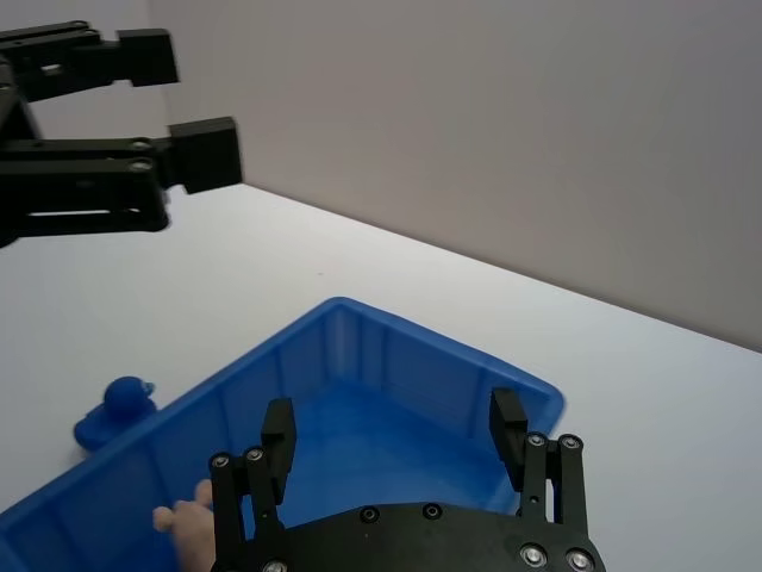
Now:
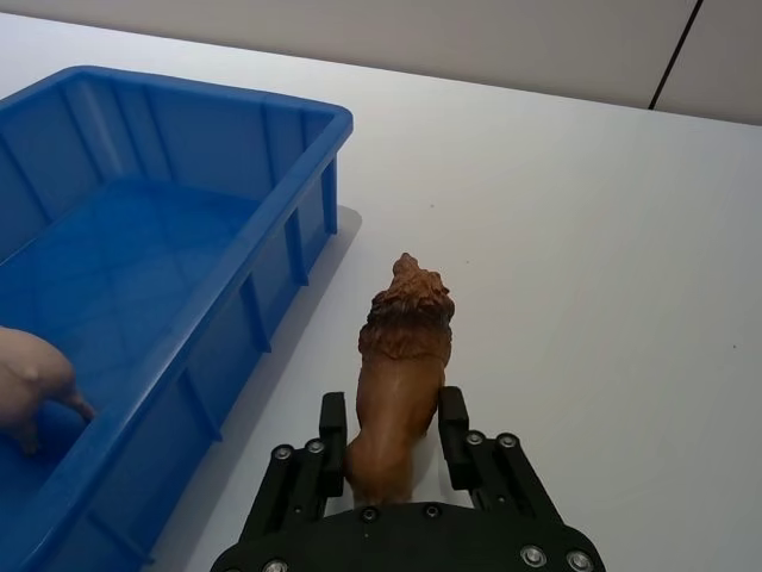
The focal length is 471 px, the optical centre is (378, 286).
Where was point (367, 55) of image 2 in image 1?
[559, 276]
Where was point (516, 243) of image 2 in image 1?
[716, 552]
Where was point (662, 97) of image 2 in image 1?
out of view
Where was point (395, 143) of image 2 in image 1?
[583, 385]
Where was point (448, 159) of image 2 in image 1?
[637, 416]
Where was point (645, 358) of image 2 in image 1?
out of view
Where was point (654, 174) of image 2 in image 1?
out of view
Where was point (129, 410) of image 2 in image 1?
out of view
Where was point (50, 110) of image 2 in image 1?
[313, 332]
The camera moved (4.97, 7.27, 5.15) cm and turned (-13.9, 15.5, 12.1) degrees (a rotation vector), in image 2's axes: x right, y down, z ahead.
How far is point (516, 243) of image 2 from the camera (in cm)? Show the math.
Match in image 1: (716, 552)
Lens distortion: small
With the camera's turn undone = (716, 552) rotated by (13.9, -15.5, -12.1) degrees = (560, 345)
Shift in y = 345 − 243 = 102 px
Pixels from centre = 345 − 286 = 59 px
Depth = (focal length × move down − pixels from centre × move ahead) ÷ shift = (471 × 7.27 − 59 × 5.15) ÷ 102 = (3424.17 − 303.85) ÷ 102 = 3120.32 ÷ 102 = 30.6 cm
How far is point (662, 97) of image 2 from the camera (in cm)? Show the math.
Match in image 1: out of view, so can't triangulate
Depth by eye ≈ 43.9 cm
